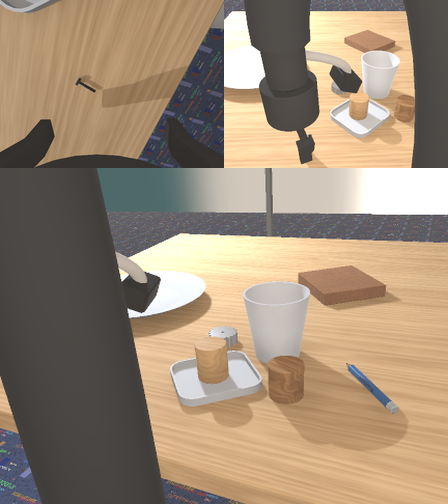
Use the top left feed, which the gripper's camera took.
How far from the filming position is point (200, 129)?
987mm

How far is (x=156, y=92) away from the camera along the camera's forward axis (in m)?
0.145

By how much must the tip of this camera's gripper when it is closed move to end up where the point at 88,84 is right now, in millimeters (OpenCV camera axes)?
(-19, -36, 20)

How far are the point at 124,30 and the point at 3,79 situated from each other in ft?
0.398

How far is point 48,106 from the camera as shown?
0.495 feet

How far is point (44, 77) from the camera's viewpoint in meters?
0.139

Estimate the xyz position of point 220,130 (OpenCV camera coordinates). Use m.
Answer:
(0.726, 0.312, 0.991)

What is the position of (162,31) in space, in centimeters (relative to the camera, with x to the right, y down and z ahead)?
(4.2, -4.3, 12.4)

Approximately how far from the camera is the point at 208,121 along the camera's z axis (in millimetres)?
962

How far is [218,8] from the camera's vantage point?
117mm

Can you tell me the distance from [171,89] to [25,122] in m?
0.156

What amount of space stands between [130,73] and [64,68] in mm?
61

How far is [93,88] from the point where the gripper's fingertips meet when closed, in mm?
41

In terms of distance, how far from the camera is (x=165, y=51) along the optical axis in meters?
0.130

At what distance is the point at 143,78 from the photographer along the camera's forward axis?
13.9cm

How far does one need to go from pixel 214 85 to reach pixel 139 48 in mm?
936

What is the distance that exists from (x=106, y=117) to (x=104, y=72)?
0.164 feet

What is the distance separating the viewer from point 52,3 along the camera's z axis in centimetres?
11.5

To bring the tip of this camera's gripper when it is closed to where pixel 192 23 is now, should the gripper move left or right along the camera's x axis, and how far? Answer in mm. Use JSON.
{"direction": "right", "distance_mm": 69}

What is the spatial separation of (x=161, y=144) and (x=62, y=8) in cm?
110.7

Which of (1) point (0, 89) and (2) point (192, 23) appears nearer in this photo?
(2) point (192, 23)

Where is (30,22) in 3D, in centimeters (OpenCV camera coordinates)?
(-6.6, -5.0, 12.0)
